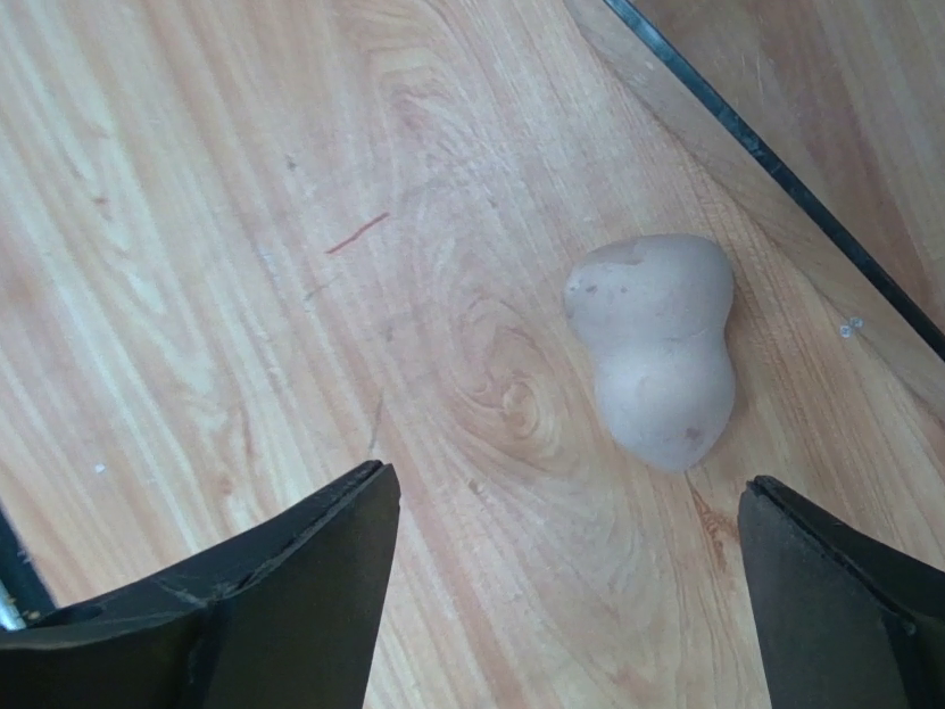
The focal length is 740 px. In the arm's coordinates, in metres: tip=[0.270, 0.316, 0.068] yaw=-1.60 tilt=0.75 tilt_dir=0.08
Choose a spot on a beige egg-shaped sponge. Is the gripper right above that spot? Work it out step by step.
Beige egg-shaped sponge: at (655, 349)
Spot straight below the gripper: (588, 447)
Gap right in the picture ~ 0.017 m
Gap up in the picture ~ 0.027 m
Picture right, in the arm's axes = (cos(yaw), sin(yaw)) = (cos(-1.60), sin(-1.60)) = (-0.029, -1.000)
Picture up, in the arm's axes = (-sin(yaw), cos(yaw)) = (1.000, -0.029)
Move = gap right * picture right + gap up * picture up = 0.017 * (-0.029, -1.000) + 0.027 * (1.000, -0.029) = (0.027, -0.018) m
Goal = tip + move = (0.270, 0.316) + (0.027, -0.018) = (0.297, 0.298) m
Length of the move = sqrt(0.027**2 + (-0.018)**2) = 0.032 m
Lined up (within 0.02 m)? 0.032 >= 0.02, so no
